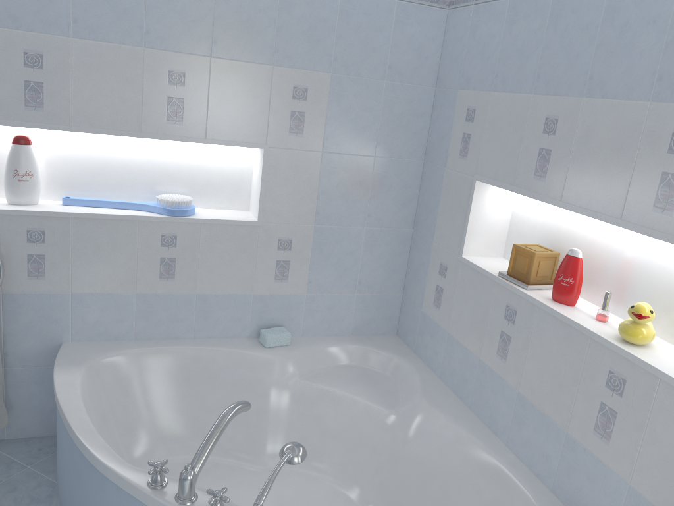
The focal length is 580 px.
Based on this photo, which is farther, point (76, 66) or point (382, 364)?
point (382, 364)

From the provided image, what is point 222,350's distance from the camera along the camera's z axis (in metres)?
2.59

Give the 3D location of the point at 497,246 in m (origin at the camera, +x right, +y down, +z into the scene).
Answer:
(0.67, -0.03, 2.44)

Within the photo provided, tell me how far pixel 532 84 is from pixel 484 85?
0.30 m

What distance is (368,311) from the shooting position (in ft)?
9.46

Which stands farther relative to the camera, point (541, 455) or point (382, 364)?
point (382, 364)

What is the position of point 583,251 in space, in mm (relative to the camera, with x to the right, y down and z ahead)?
(855, -6, 2026)

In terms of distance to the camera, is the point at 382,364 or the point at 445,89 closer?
the point at 445,89

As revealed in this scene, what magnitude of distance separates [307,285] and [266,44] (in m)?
1.07

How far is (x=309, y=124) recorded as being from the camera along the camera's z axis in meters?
2.52

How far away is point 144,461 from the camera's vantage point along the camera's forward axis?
2394 mm

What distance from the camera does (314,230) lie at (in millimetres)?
2672

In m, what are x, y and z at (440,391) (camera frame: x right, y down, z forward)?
(0.43, 0.58, 2.44)

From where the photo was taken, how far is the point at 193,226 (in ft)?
8.17

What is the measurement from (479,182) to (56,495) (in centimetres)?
203

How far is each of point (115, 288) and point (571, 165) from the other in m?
1.83

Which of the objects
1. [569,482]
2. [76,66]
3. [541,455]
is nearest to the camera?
[569,482]

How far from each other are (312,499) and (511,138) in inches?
62.7

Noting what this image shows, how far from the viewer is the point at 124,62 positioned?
2.23m

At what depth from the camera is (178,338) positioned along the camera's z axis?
2.61 m

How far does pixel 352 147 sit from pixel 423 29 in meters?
0.60

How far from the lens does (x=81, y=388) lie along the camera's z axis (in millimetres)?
2155

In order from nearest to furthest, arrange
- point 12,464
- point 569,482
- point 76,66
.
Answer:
point 569,482 → point 76,66 → point 12,464
